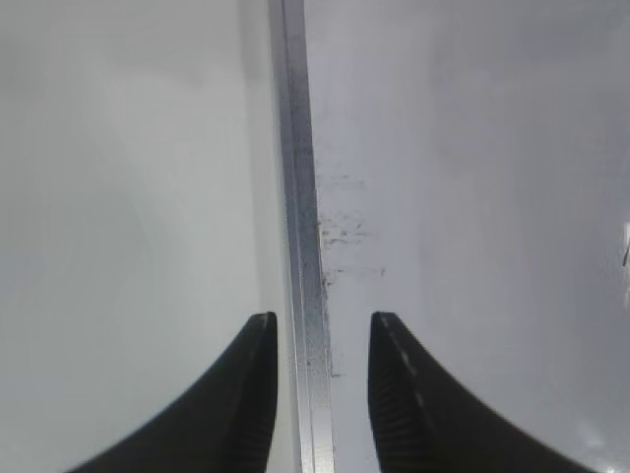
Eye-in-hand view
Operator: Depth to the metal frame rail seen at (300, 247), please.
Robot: That's 25.6 centimetres.
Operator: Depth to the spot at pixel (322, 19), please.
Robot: That's 25.9 centimetres.
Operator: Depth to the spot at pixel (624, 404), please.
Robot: That's 27.8 centimetres.
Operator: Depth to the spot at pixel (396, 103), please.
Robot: That's 26.3 centimetres.
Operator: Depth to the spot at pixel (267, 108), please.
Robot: That's 25.8 centimetres.
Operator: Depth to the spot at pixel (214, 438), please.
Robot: That's 6.8 centimetres.
